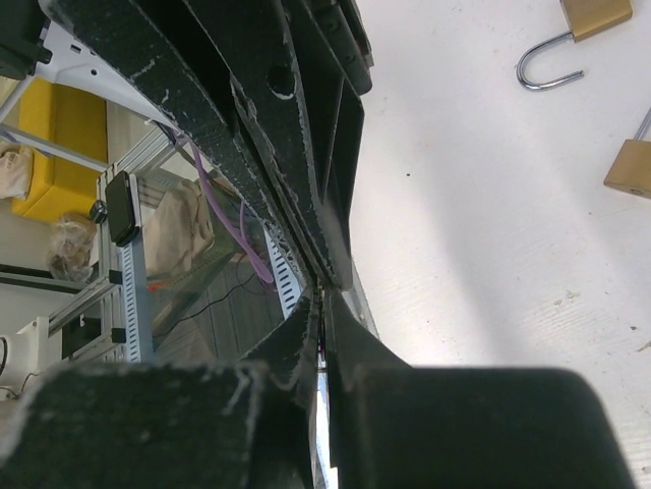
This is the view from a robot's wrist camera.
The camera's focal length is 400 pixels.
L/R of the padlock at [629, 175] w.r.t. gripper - Right
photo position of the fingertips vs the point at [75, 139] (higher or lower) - Lower
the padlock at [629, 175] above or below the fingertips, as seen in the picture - Above
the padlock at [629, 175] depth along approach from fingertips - 20 centimetres
